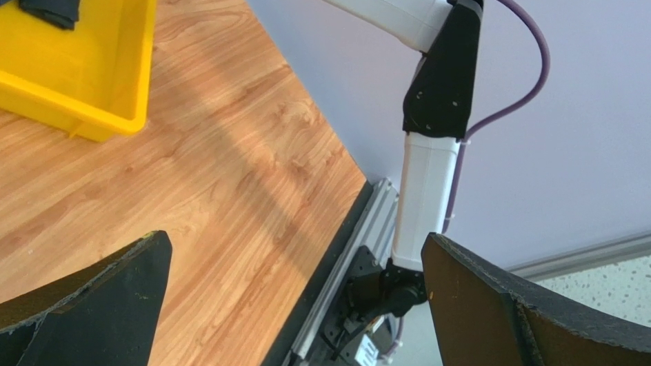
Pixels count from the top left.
Query: What's the range from the camera to the surface at (195, 16) (centimeters)? Format: JSON
Result: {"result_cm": 64.4}
Query: What's the range from the camera to the surface at (454, 239) (centimeters)? Format: JSON
Result: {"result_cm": 93.5}
Query: What's the range from the camera to the surface at (134, 116) (centimeters)? Format: JSON
Result: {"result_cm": 42.3}
Query: What's the range from the camera to the surface at (427, 22) (centimeters)? Format: JSON
Result: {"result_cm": 40.4}
